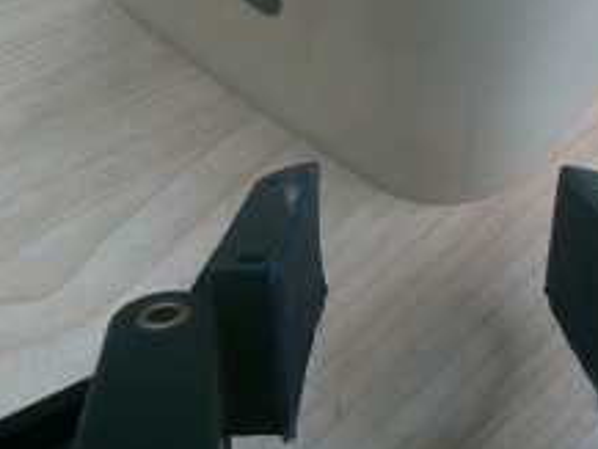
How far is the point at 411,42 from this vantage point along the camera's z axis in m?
0.089

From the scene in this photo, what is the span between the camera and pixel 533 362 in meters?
0.111

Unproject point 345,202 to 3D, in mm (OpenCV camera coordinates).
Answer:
(11, -5, 136)

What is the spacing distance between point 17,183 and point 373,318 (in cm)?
9.2

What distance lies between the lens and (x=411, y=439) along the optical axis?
10.9 centimetres

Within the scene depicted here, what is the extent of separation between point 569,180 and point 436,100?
2.6 cm

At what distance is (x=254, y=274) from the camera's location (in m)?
0.073

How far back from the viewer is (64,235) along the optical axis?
0.143 metres

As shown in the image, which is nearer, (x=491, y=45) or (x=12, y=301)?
(x=491, y=45)

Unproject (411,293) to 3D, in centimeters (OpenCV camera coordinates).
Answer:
(2.4, 1.4, 12.2)

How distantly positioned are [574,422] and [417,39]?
0.243 ft

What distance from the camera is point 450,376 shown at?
11.3 cm

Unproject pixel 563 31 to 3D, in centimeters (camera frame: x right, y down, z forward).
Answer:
(4.4, -3.2, 9.3)

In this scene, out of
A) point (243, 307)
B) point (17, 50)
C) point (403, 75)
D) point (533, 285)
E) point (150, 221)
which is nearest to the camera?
point (243, 307)

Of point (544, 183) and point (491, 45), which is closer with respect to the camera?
point (491, 45)

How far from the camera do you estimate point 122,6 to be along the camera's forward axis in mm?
175

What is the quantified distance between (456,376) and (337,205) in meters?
0.046

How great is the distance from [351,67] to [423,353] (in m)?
0.056

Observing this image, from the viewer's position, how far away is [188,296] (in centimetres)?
7.6

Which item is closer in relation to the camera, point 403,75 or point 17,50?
point 403,75

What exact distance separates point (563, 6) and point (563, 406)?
7.1cm

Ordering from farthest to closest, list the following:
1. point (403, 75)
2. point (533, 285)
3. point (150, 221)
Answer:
1. point (150, 221)
2. point (533, 285)
3. point (403, 75)

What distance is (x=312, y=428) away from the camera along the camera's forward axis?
0.113m
